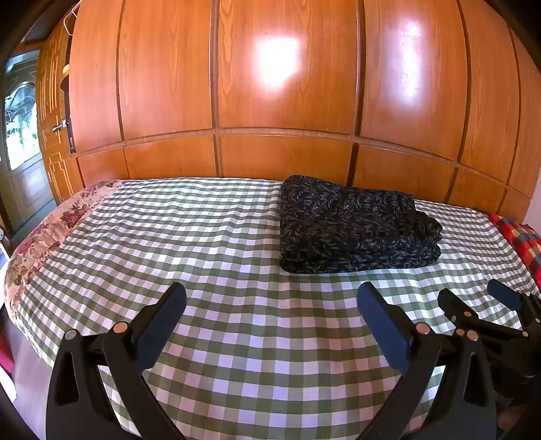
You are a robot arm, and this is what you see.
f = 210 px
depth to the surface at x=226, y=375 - 0.160 metres
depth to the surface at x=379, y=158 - 0.503 metres
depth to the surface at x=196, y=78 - 0.437 metres
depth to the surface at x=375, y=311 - 0.085 metres
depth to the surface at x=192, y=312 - 0.223 metres
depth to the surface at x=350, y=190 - 0.404 metres
